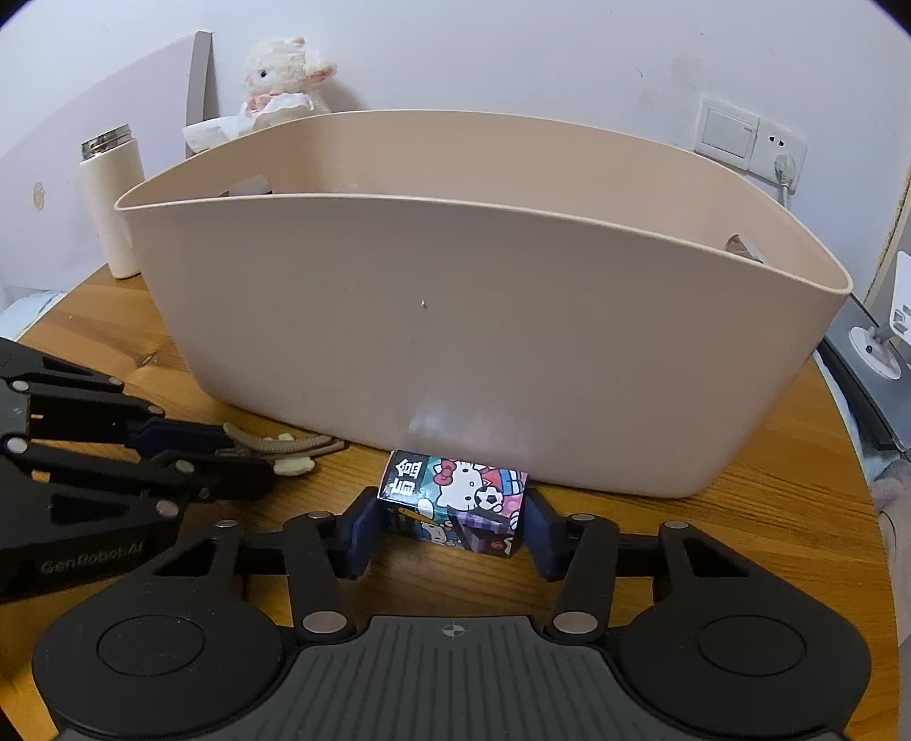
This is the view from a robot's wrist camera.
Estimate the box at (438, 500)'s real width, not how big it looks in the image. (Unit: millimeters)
About 31 mm.
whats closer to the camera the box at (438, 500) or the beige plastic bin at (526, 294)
The beige plastic bin.
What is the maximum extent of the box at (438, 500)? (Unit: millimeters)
About 45 mm.
